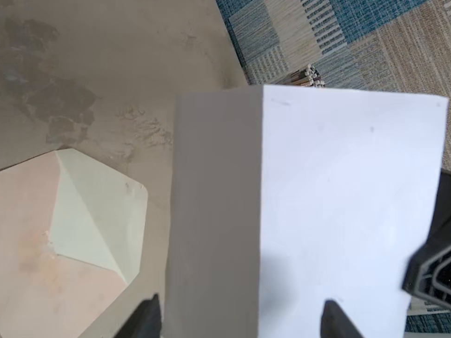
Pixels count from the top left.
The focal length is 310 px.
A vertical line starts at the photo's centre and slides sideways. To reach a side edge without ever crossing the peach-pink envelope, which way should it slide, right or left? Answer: Right.
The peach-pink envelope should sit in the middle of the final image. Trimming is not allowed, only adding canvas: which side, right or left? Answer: Left.
